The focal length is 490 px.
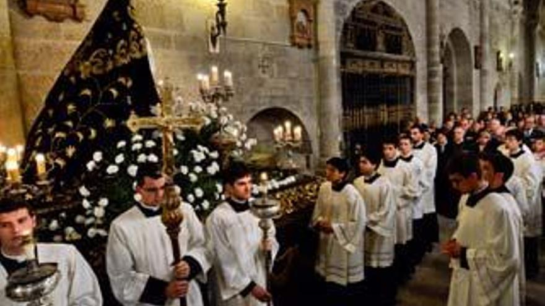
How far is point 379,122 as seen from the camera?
11336 mm

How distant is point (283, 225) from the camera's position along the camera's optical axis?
4945 mm

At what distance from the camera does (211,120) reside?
181 inches

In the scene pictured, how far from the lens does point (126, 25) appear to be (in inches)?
170

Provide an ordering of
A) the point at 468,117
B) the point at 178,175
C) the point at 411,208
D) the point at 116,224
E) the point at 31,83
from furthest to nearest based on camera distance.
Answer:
1. the point at 468,117
2. the point at 411,208
3. the point at 31,83
4. the point at 178,175
5. the point at 116,224

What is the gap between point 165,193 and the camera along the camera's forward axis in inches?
98.9

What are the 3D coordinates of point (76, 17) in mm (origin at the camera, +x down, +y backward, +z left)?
(-1456, -5191, 2095)

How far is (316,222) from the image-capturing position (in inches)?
199

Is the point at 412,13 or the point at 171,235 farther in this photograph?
the point at 412,13

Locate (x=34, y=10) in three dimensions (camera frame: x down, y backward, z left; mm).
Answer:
(-1411, -4812, 2359)

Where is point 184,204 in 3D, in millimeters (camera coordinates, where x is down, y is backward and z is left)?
(377, -3562, 643)

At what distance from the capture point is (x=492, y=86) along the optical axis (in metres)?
18.7

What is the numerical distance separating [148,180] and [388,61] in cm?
940

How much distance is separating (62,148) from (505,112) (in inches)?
492

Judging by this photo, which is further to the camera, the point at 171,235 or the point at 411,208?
the point at 411,208

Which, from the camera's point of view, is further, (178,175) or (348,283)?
(348,283)

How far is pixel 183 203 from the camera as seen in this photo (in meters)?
3.64

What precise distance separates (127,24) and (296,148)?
4.47 m

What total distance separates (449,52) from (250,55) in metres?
11.5

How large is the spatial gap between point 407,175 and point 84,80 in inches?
163

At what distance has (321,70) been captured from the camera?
8.98 m

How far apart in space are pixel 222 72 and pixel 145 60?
9.09ft

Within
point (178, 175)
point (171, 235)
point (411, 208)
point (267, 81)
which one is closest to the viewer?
point (171, 235)
